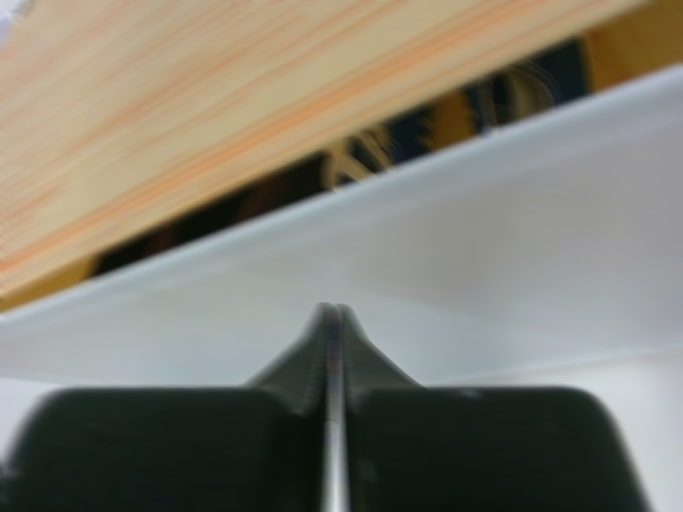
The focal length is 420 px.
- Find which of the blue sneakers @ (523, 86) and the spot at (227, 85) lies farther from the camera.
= blue sneakers @ (523, 86)
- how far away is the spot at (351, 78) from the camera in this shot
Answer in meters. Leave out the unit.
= 0.127
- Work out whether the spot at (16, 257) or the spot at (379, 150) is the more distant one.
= spot at (379, 150)
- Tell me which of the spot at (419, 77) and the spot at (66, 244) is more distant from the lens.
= spot at (66, 244)
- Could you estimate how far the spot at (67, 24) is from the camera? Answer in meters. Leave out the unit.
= 0.285
